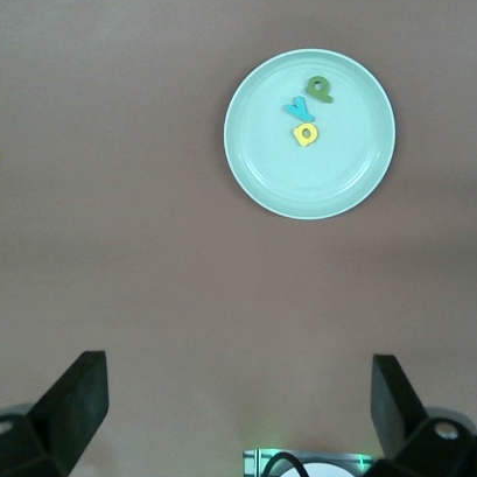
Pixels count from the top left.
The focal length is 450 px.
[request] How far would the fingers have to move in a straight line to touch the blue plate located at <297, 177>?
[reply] approximately 409 mm
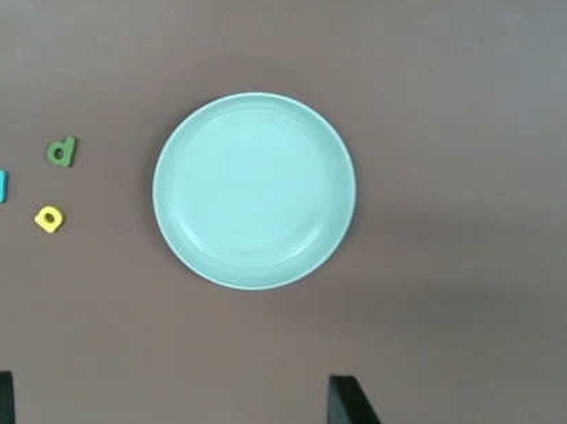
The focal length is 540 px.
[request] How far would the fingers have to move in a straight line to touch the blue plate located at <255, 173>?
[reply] approximately 394 mm
